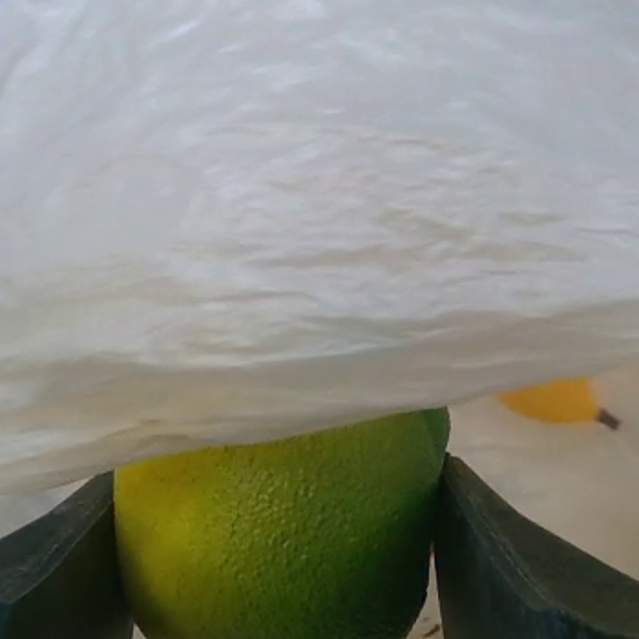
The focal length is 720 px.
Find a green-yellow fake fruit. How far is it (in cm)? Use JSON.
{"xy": [283, 550], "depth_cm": 10.2}
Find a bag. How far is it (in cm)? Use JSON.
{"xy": [318, 249], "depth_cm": 8.6}
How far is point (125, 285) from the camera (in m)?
0.092
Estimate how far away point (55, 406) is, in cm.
9.6
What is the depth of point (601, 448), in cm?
22.8
